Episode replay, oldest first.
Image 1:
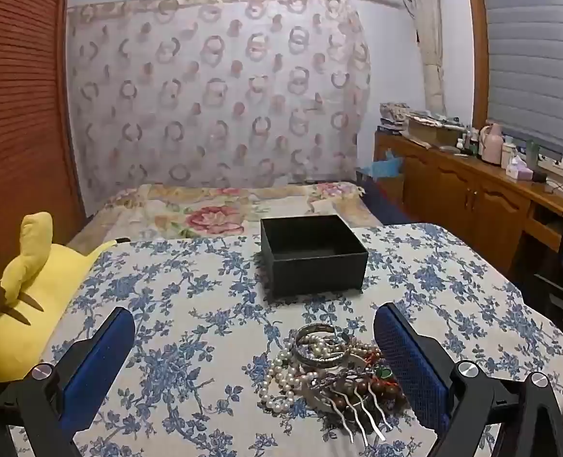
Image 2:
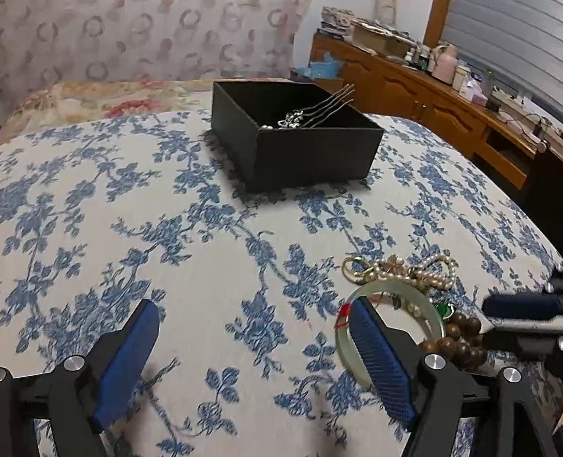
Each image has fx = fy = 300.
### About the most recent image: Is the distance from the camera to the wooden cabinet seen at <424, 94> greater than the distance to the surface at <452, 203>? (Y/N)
Y

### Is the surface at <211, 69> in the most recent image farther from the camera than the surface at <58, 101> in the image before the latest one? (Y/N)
Y

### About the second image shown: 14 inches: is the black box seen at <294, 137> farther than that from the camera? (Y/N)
N

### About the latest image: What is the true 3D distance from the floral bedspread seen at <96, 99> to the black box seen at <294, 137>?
~46.4 inches

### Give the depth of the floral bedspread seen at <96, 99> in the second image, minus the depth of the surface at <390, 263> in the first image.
20.2 inches

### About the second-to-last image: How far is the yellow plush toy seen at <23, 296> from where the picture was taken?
~16.8 inches

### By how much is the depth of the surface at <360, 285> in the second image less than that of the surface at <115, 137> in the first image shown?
67.8 inches

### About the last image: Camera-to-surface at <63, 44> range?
~48.5 inches

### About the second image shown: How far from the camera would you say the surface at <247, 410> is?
~4.8 inches

